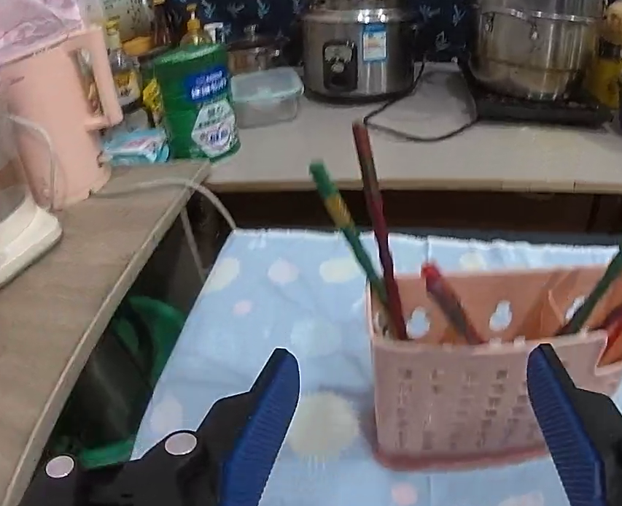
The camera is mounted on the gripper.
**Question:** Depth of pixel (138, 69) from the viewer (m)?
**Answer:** 0.904 metres

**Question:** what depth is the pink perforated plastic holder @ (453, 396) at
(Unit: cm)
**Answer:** 25.0 centimetres

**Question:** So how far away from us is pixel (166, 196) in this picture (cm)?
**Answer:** 60.7 centimetres

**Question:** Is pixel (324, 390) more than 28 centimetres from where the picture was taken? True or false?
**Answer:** true

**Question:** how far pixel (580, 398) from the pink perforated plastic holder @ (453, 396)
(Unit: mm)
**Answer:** 181 millimetres

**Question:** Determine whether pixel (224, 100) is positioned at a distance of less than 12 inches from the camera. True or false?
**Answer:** false

